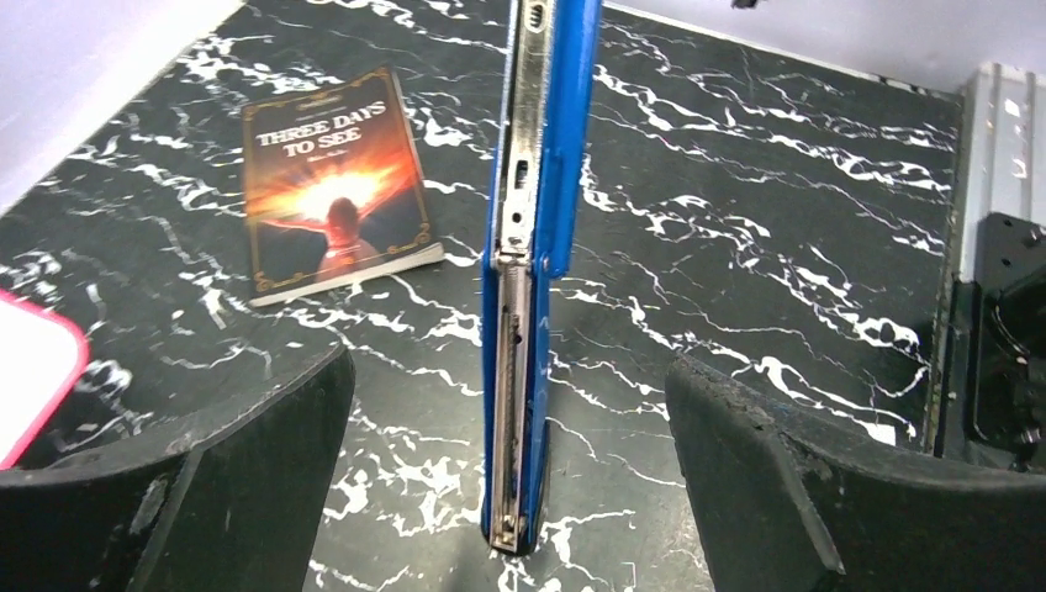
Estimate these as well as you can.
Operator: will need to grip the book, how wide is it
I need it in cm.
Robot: 14.4 centimetres
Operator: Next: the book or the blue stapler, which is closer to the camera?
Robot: the blue stapler
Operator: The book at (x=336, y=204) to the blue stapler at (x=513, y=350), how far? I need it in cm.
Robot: 27.9 centimetres
